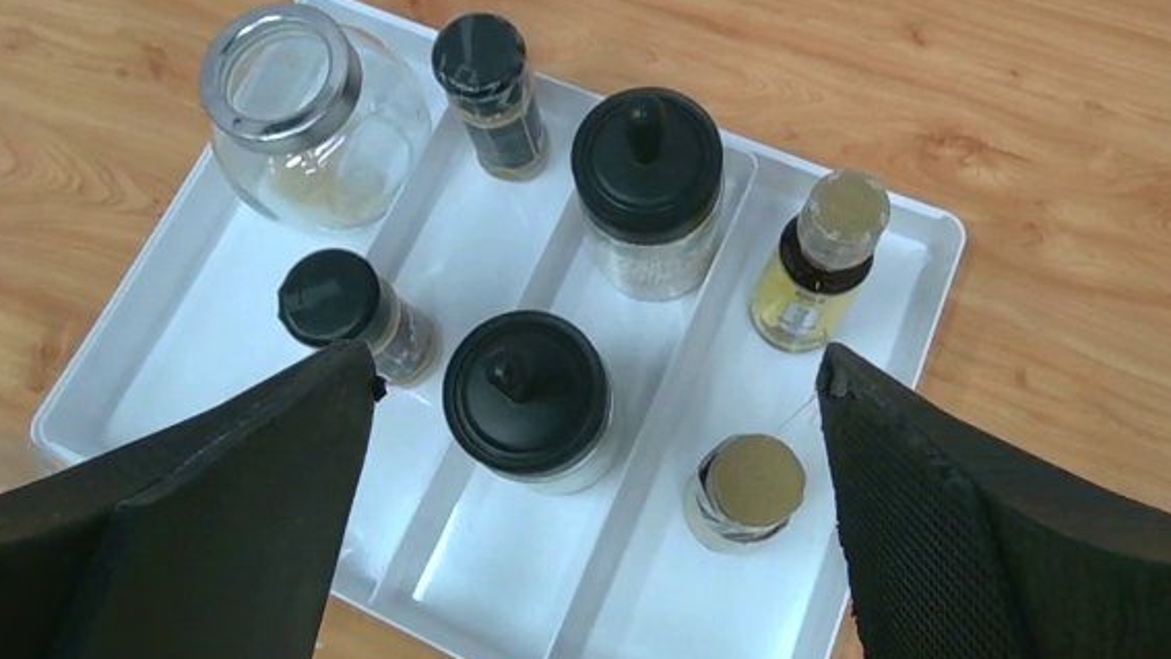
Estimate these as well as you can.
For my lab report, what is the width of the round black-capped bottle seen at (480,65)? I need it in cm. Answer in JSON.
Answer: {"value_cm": 3.7}
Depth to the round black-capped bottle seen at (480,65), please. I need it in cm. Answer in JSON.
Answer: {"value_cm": 38.1}
